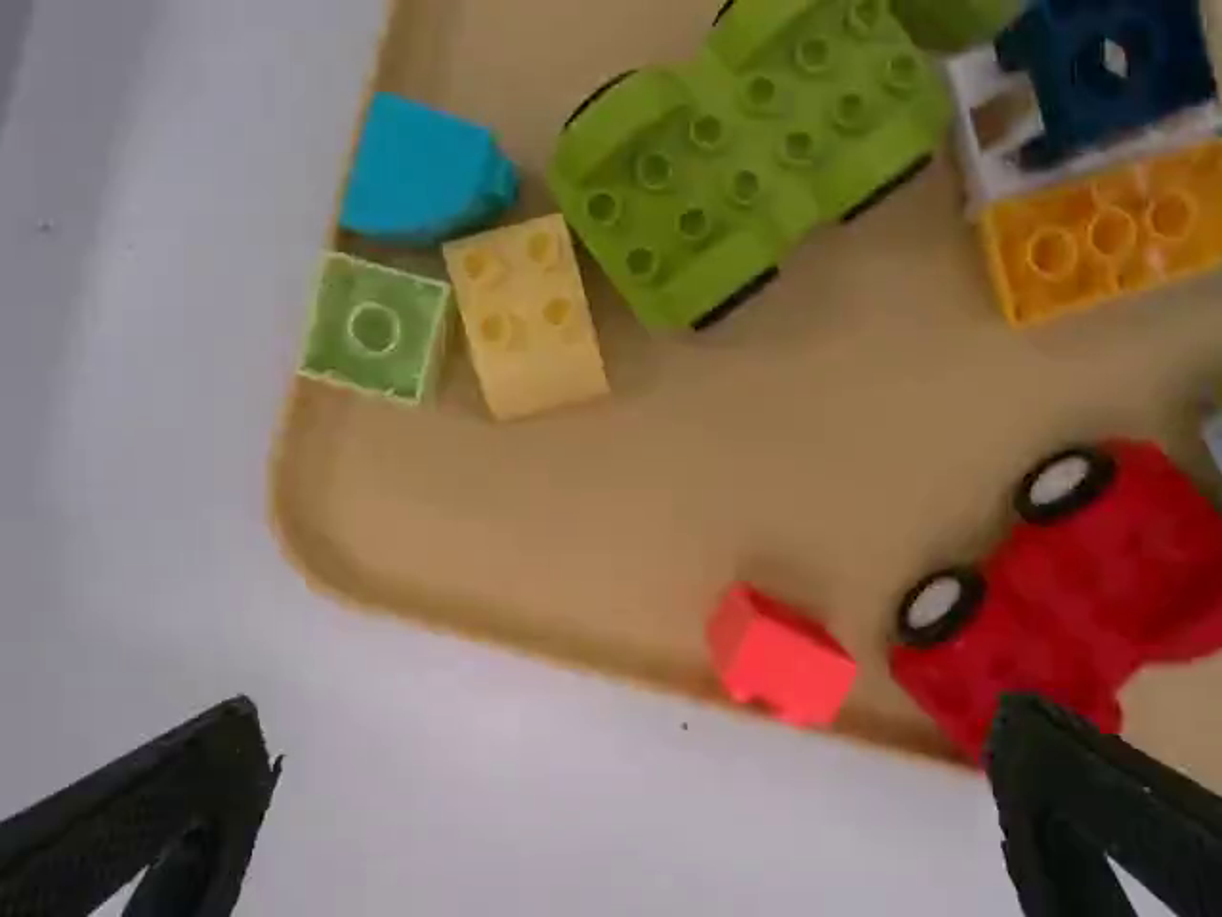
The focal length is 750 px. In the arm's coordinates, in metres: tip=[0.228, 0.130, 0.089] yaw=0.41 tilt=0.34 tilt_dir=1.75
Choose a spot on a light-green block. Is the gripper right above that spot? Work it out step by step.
Light-green block: pixel (373, 331)
Going straight down, the gripper lands at: (596, 529)
Offset right in the picture ≈ -0.057 m
Offset up in the picture ≈ 0.057 m
Picture right, in the arm's axes = (cos(yaw), sin(yaw)) = (cos(0.41), sin(0.41)) = (0.917, 0.399)
Picture up, in the arm's axes = (-sin(yaw), cos(yaw)) = (-0.399, 0.917)
Move = offset right × picture right + offset up × picture up = -0.057 × (0.917, 0.399) + 0.057 × (-0.399, 0.917) = (-0.075, 0.030) m
New position = tip + move = (0.228, 0.130) + (-0.075, 0.030) = (0.153, 0.160) m
Distance to move = √((-0.075)² + 0.030²) = 0.081 m
Lined up (within 0.02 m)? 0.081 ≥ 0.02, so no
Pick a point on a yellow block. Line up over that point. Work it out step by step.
Yellow block: pixel (526, 316)
Going straight down, the gripper lands at: (596, 529)
Offset right in the picture ≈ -0.018 m
Offset up in the picture ≈ 0.060 m
Picture right, in the arm's axes = (cos(yaw), sin(yaw)) = (cos(0.41), sin(0.41)) = (0.917, 0.399)
Picture up, in the arm's axes = (-sin(yaw), cos(yaw)) = (-0.399, 0.917)
Move = offset right × picture right + offset up × picture up = -0.018 × (0.917, 0.399) + 0.060 × (-0.399, 0.917) = (-0.040, 0.048) m
New position = tip + move = (0.228, 0.130) + (-0.040, 0.048) = (0.188, 0.178) m
Distance to move = √((-0.040)² + 0.048²) = 0.062 m
Already lined up (within 0.02 m)? 0.062 ≥ 0.02, so no
